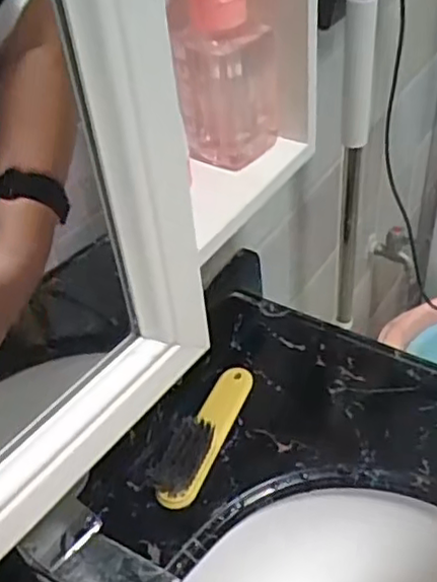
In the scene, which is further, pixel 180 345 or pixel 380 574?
pixel 380 574

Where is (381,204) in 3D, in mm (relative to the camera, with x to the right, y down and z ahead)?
(251, -132, 1042)

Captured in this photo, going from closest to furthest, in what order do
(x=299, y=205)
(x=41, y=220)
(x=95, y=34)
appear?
(x=95, y=34)
(x=41, y=220)
(x=299, y=205)

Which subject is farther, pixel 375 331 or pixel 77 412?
pixel 375 331

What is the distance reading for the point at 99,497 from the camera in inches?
23.58

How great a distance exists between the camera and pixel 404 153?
1220mm

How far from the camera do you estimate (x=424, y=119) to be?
1167 millimetres

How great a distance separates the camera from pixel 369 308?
3.879 ft

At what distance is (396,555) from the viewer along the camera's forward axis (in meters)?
0.620

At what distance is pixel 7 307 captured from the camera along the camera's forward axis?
0.576 metres

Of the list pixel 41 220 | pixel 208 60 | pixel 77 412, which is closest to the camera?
pixel 77 412

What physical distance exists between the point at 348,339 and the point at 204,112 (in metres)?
0.310

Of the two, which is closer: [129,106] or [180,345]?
[129,106]

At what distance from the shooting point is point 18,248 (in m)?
0.567

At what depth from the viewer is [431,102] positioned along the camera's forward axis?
3.729 feet

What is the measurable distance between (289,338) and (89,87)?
0.483 metres

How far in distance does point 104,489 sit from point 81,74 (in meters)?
0.421

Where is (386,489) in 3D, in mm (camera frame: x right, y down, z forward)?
(154, 181, 602)

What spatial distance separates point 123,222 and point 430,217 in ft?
3.829

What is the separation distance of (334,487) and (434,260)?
0.963m

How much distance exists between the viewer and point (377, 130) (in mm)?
941

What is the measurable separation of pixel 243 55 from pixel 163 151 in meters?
0.231

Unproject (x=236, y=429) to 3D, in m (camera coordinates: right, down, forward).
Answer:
(0.018, 0.134, 0.643)
